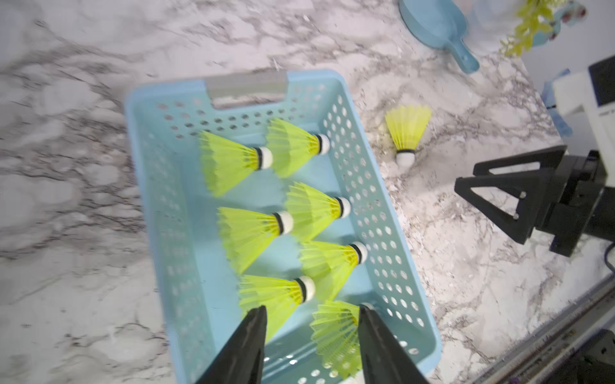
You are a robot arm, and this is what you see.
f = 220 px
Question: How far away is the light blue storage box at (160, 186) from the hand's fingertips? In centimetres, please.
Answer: approx 17.5 centimetres

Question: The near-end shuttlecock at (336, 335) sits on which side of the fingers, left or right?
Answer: Right, that's it.

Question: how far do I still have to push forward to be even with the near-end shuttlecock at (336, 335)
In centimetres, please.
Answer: I'd say 8.2 centimetres.

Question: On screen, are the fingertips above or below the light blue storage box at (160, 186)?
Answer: In the image, the fingertips are below the light blue storage box at (160, 186).

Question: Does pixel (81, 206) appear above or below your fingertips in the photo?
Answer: Pixel (81, 206) appears above the fingertips in the photo.

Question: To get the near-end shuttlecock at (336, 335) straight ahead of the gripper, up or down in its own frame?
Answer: Go down.

